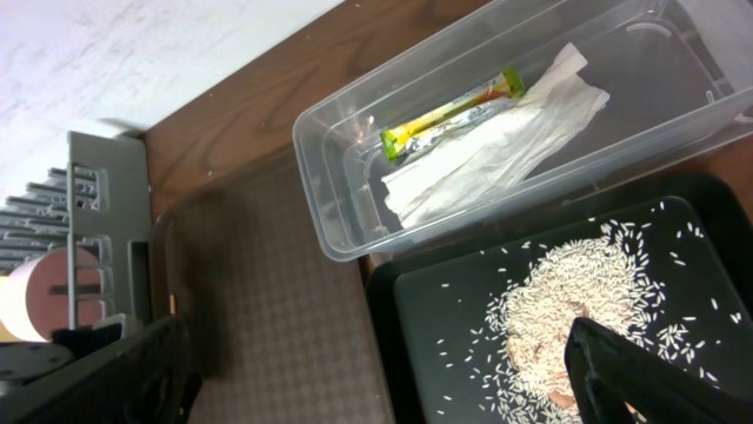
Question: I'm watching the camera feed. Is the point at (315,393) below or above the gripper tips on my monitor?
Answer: In the 2D image, the point at (315,393) is below the gripper tips.

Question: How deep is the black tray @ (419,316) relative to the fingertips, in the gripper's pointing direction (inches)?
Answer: Close to 8.3 inches.

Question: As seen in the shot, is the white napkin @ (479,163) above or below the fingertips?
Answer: The white napkin @ (479,163) appears above the fingertips in the shot.

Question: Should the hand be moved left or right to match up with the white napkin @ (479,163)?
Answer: Right for the white napkin @ (479,163).

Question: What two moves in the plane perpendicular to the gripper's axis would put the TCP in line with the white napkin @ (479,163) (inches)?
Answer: Move the gripper 3.7 inches to the right and 1.3 inches down.

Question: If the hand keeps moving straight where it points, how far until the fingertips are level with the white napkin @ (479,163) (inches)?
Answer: 10.1 inches along the approach axis.

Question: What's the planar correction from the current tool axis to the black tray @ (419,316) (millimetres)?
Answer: The in-plane displacement from the gripper axis to the black tray @ (419,316) amounts to 41 millimetres to the right and 165 millimetres down.

